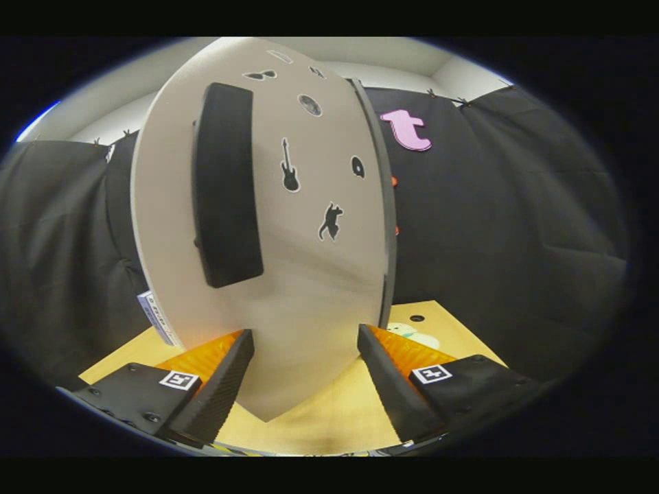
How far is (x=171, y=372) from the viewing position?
63 mm

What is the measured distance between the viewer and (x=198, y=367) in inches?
3.14

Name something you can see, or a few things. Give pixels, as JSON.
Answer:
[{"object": "black handle", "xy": [226, 185]}, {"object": "cabinet door", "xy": [296, 274]}, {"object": "wooden table", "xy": [324, 418]}]

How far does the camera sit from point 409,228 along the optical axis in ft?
2.809

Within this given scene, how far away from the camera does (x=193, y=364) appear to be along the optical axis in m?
0.081

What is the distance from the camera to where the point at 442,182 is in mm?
832

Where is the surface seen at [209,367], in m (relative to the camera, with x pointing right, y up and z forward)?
(-0.057, -0.067, 0.082)

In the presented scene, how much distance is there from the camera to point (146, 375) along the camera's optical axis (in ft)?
0.174

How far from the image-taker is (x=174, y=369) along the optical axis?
0.071 metres

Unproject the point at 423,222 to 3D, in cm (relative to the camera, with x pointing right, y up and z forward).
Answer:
(38.3, 11.5, 85.5)

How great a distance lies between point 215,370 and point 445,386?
0.336ft

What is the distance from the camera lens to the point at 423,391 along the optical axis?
6.5 centimetres
